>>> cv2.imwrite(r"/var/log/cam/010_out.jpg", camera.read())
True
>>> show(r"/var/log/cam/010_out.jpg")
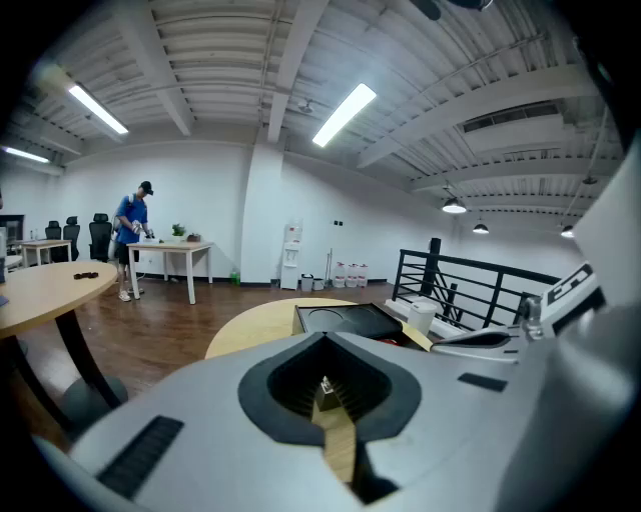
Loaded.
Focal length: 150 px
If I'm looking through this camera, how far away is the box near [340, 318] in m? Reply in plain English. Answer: The estimated depth of the box near [340, 318] from the camera is 0.36 metres.
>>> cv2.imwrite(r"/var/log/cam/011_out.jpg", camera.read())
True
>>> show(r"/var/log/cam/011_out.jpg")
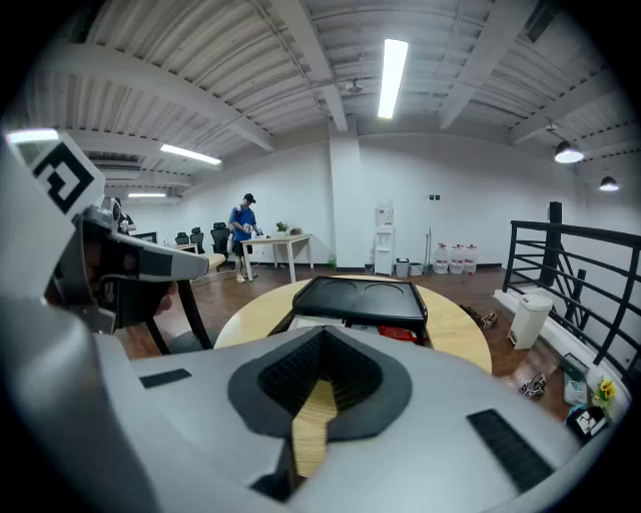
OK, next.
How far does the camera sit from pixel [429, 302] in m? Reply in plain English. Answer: Along the camera's viewing axis, pixel [429, 302] is 0.34 metres out.
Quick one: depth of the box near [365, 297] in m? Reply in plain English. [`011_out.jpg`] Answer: The box near [365, 297] sits 0.28 metres from the camera.
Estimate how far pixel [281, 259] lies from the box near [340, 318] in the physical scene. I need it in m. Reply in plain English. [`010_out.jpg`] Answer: The 3D distance between the box near [340, 318] and pixel [281, 259] comes to 2.56 metres.
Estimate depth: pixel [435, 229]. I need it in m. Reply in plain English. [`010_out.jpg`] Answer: The distance between the lens and pixel [435, 229] is 4.26 metres.
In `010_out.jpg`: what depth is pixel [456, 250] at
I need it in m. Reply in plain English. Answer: The z-distance from the camera to pixel [456, 250] is 4.74 metres.
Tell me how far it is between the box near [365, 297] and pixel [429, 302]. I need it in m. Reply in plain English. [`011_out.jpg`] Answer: Pixel [429, 302] lies at a distance from the box near [365, 297] of about 0.22 metres.
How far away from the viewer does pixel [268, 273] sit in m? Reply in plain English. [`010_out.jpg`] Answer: The range from the camera to pixel [268, 273] is 2.58 metres.
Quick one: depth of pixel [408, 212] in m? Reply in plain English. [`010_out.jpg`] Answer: Measured from the camera, pixel [408, 212] is 3.72 metres away.
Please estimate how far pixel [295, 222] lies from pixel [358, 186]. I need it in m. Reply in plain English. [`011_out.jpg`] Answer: In the real scene, pixel [295, 222] and pixel [358, 186] are separated by 1.45 metres, point to point.
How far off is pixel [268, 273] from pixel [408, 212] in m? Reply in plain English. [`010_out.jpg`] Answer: The Euclidean distance from pixel [408, 212] to pixel [268, 273] measures 3.80 metres.
